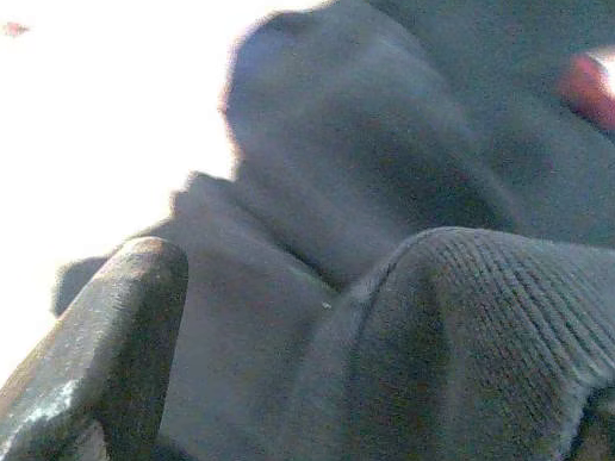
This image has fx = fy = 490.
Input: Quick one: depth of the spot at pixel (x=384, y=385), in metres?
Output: 0.096
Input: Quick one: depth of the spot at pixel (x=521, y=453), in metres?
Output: 0.062
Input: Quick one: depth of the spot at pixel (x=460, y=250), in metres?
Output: 0.081
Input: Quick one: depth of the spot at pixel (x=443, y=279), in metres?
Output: 0.082
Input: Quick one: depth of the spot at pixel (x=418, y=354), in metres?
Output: 0.089
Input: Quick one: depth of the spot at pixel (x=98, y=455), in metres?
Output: 0.060
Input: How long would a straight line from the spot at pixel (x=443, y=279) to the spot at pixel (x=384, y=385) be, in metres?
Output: 0.028
